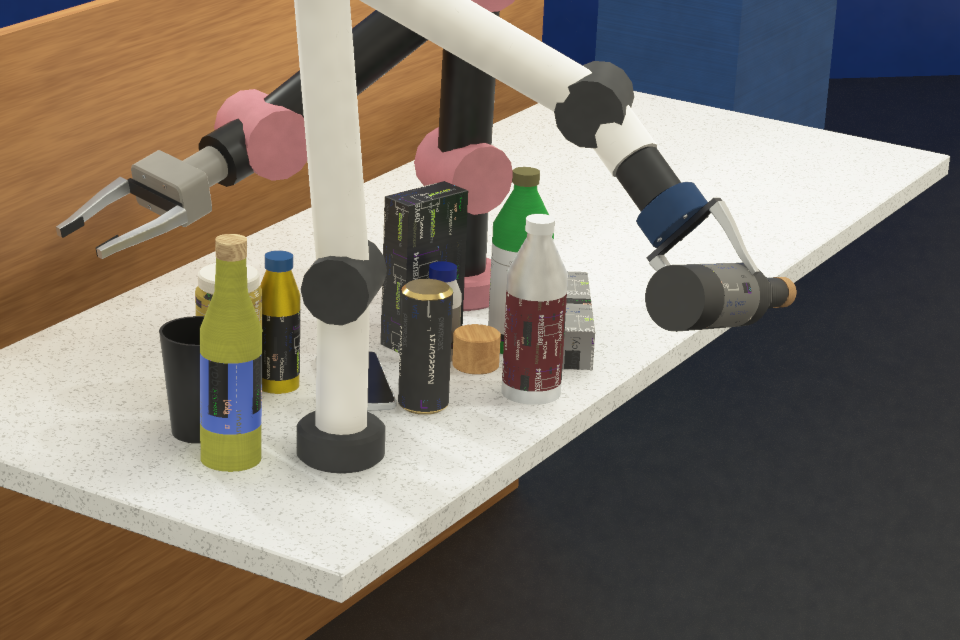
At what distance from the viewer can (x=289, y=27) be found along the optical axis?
302.3 centimetres

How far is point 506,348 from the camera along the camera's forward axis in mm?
2450

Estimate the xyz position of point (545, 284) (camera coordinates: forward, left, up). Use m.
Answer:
(2.403, -0.068, 0.037)

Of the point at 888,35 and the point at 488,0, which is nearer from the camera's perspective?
the point at 488,0

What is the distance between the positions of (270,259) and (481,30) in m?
0.38

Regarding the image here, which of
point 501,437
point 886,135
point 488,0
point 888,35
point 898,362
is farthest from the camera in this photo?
point 888,35

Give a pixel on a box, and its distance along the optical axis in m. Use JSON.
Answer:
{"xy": [420, 244], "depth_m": 2.526}

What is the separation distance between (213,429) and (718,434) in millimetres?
2011

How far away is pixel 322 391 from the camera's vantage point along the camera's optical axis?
2.27 metres

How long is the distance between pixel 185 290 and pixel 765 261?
719mm

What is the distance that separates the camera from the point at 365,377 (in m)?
2.28

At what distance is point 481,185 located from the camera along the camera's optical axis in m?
2.64

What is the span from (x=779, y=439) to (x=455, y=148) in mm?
1654

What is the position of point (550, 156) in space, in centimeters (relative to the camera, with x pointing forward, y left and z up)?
(324.0, -9.8, 22.8)

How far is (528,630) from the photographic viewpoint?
136.66 inches

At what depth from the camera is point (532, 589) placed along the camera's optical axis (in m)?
3.59

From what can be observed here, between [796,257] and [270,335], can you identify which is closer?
[270,335]

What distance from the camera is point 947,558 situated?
12.280 ft
